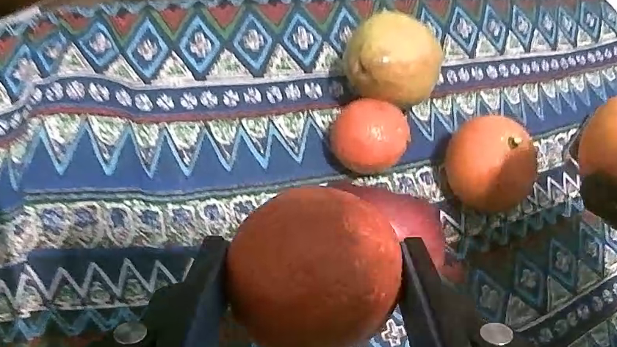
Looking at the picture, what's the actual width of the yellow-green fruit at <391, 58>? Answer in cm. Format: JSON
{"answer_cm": 6.3}
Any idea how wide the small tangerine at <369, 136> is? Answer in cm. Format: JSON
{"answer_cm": 4.5}
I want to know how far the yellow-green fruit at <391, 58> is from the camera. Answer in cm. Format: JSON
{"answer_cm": 26.1}
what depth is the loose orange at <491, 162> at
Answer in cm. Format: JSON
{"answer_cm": 26.0}
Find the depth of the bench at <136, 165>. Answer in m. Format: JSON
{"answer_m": 0.241}
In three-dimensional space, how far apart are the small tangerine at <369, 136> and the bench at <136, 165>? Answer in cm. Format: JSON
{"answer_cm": 13.4}
